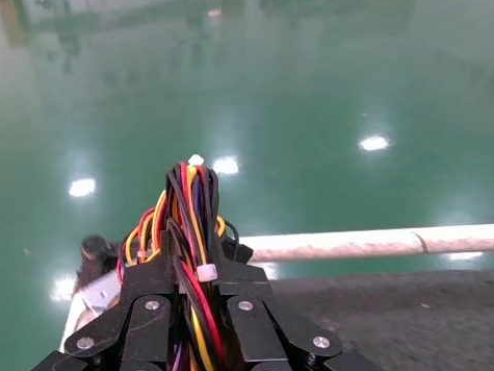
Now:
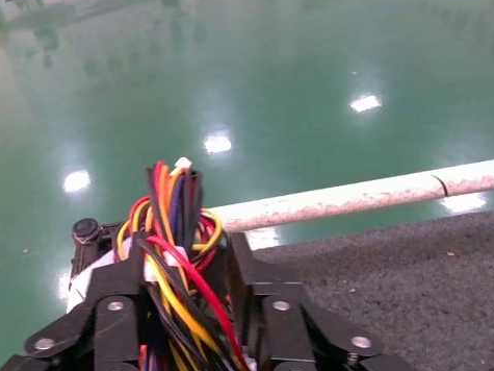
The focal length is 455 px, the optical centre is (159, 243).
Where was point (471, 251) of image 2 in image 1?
[445, 305]
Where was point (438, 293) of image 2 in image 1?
[409, 341]
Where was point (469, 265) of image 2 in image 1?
[441, 318]
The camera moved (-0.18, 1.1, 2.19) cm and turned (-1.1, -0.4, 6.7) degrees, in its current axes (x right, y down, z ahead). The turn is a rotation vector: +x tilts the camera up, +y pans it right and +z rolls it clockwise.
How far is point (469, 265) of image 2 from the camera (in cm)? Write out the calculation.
Match in image 1: (441, 318)
Lens distortion: small
Corrected for the turn = (441, 318) rotated by (1.1, 0.4, -6.7) degrees = (451, 276)
Shift in x = 451 - 469 = -18 px
Pixels from centre = 451 - 159 = 292 px
Depth = (focal length * move right - pixels from centre * move ahead) / shift = (455 * (-0.18) - 292 * 2.19) / (-18) = (-81.9 - 639.48) / (-18) = -721.38 / (-18) = 40.1 cm
